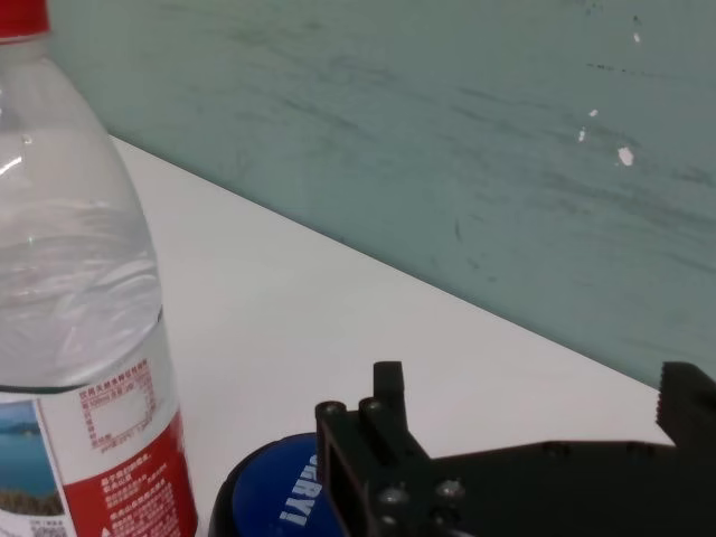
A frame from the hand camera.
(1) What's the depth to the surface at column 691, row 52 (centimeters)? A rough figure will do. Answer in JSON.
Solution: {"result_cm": 31}
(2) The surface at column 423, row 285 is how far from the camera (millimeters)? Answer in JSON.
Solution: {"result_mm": 484}
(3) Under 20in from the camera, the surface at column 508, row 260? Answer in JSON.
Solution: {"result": true}
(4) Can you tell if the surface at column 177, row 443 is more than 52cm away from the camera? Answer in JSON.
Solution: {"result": false}
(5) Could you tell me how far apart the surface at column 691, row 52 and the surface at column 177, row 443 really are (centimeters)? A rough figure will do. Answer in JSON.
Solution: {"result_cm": 28}
